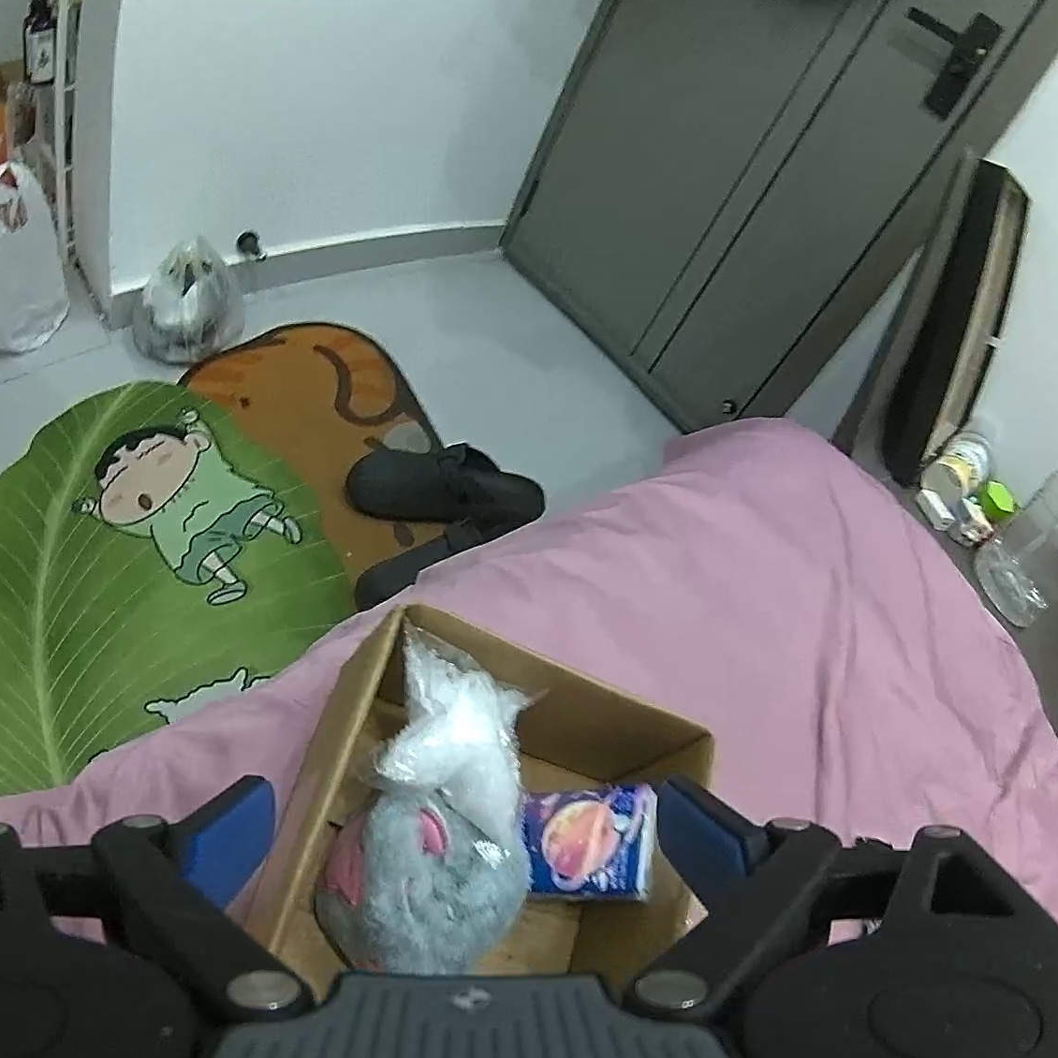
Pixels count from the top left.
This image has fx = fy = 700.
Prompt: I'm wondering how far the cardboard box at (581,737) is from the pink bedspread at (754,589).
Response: Around 224mm

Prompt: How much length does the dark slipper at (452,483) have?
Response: Around 288mm

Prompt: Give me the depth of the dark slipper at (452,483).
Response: Around 970mm

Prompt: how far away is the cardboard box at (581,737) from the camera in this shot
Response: Around 328mm

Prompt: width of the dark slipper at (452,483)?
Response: Around 107mm

